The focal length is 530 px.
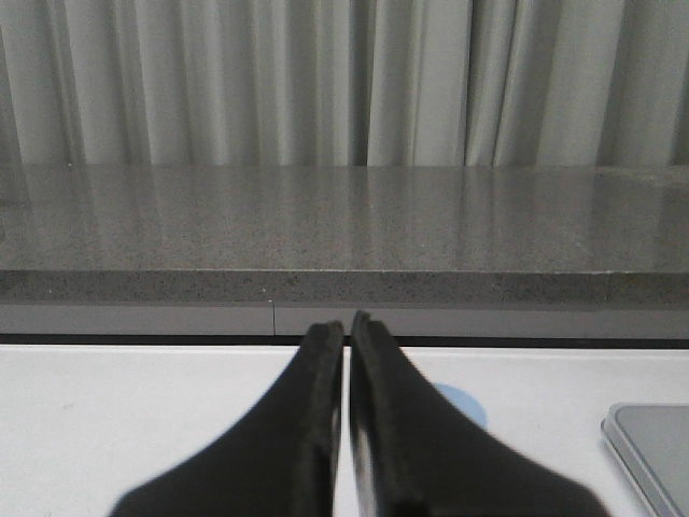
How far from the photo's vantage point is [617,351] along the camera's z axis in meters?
0.614

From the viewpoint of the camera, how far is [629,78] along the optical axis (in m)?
1.178

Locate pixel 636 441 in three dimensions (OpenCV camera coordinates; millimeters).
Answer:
(227, 161, 415)

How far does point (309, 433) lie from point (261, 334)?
57.0 centimetres

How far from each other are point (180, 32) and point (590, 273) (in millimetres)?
960

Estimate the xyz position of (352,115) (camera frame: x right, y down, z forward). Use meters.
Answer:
(0.016, -0.261, 1.159)

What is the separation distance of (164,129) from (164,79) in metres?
0.108

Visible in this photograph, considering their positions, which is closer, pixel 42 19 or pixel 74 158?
pixel 42 19

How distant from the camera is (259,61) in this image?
1.162m

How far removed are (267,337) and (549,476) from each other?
0.588 meters

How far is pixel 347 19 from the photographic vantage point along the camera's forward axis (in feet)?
3.592

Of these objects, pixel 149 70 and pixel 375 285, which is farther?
pixel 149 70

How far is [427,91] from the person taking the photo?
3.753 feet

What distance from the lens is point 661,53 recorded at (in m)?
1.144

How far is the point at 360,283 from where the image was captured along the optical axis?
593mm

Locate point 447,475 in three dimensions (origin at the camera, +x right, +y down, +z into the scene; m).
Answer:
(0.012, 0.028, 0.062)

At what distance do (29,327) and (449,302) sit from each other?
1.612 feet

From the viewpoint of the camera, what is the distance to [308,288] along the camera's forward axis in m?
0.596

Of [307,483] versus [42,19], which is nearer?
[307,483]

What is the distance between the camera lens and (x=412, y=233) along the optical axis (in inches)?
28.23

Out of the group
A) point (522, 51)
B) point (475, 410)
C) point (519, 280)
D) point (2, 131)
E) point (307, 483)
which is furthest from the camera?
point (2, 131)

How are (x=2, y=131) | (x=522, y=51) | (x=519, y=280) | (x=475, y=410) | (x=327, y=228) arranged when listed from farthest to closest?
1. (x=2, y=131)
2. (x=522, y=51)
3. (x=327, y=228)
4. (x=519, y=280)
5. (x=475, y=410)

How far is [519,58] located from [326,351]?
113.0 cm
